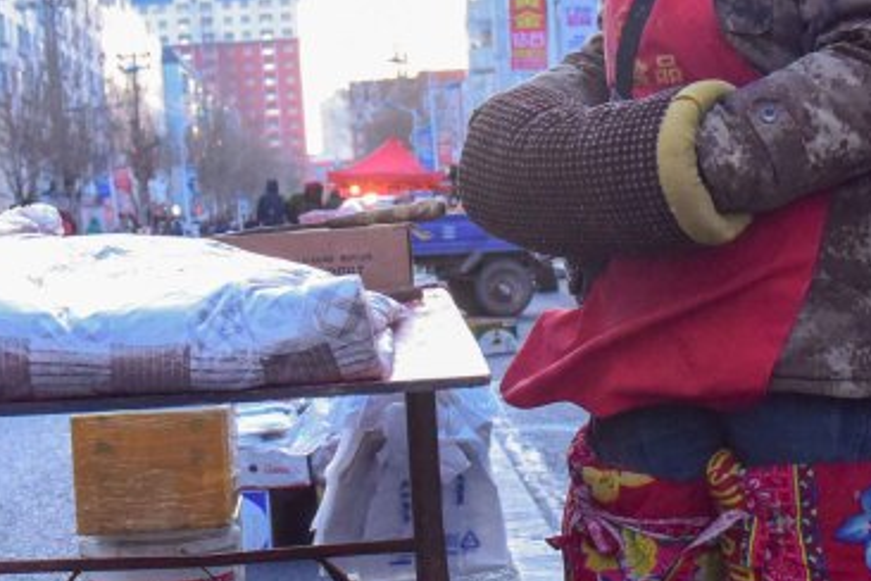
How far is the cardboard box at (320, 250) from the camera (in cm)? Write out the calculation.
Edge pixels: (221, 241), (410, 241)
Actual size ≈ 31.4 cm
Apparent size = 410 - 221 = 189 px
Focal length ≈ 1780 px
Depth = focal length · actual size / apparent size = 1780 · 31.4 / 189 = 295.7 cm
